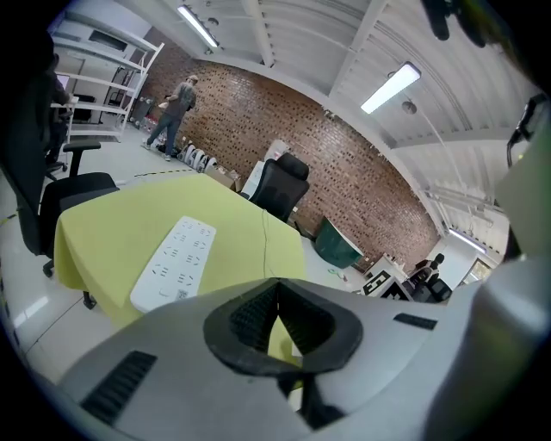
Comparing point 385,192 and point 270,181, the smaller distance from the camera belongs to point 270,181.
Of point 260,257 and point 298,106, the camera is closer to point 260,257.
In this image, the depth of point 350,207 is roughly 9 feet.
The camera is separated from point 277,198 by 4 feet.
